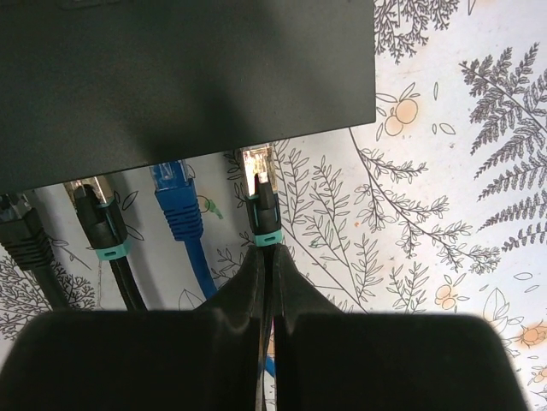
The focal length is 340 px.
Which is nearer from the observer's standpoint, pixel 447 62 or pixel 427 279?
pixel 447 62

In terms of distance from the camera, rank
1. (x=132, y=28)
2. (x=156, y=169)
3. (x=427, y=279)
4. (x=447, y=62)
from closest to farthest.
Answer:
(x=132, y=28) → (x=156, y=169) → (x=447, y=62) → (x=427, y=279)

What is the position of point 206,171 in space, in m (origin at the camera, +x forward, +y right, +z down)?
(0.135, -0.027, -0.015)

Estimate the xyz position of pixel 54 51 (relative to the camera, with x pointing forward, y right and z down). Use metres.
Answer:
(0.089, -0.059, -0.042)

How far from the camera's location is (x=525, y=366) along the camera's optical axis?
226 millimetres

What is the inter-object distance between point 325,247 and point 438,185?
6.0 centimetres

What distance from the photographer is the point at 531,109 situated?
0.481 ft

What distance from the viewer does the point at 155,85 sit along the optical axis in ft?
0.314

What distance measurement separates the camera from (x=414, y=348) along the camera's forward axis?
3.2cm

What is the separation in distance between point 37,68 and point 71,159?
0.026 metres

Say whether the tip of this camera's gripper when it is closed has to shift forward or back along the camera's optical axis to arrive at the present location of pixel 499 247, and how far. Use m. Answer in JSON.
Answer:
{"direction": "forward", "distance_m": 0.028}

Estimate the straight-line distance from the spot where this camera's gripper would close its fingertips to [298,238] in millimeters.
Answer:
15

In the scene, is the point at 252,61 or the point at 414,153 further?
the point at 414,153

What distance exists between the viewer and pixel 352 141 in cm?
13.9

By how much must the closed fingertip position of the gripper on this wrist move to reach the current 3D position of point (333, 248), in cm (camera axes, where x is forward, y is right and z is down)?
(1.1, 3.0, 0.0)

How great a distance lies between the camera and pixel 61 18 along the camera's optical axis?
8.6 cm

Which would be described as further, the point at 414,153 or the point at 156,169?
the point at 414,153

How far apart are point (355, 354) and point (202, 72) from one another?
0.290ft

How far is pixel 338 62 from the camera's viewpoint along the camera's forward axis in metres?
0.101

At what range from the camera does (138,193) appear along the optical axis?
0.134 meters

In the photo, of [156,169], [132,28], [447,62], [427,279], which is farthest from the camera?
[427,279]

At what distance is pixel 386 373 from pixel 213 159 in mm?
113

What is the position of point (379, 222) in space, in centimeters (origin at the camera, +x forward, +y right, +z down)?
(15.8, 5.0, 0.6)

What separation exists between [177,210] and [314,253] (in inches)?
2.72

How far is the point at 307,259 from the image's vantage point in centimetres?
16.0

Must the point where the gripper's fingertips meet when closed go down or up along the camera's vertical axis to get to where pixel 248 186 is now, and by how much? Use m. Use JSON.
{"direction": "up", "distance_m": 0.027}

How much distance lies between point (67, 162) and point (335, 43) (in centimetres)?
8.8
